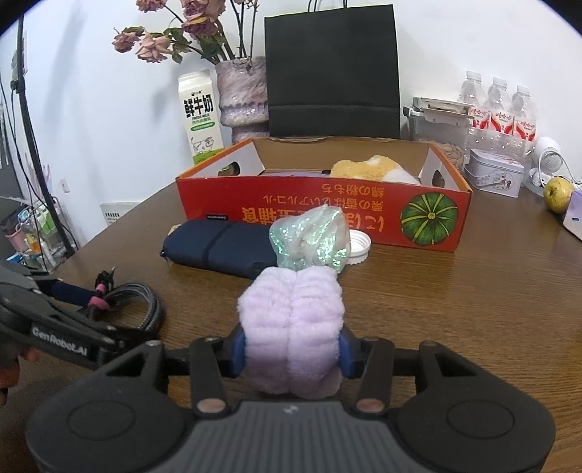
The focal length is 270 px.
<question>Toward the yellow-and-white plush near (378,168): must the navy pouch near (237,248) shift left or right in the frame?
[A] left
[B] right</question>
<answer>B</answer>
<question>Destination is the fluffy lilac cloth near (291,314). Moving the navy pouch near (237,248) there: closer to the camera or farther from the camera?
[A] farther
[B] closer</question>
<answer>B</answer>
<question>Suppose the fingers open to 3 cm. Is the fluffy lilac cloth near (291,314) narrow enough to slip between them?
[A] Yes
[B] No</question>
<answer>B</answer>
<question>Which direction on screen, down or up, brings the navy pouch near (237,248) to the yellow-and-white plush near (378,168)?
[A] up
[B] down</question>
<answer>A</answer>
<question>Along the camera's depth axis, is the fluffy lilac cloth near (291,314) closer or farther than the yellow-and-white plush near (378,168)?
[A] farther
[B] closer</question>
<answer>B</answer>
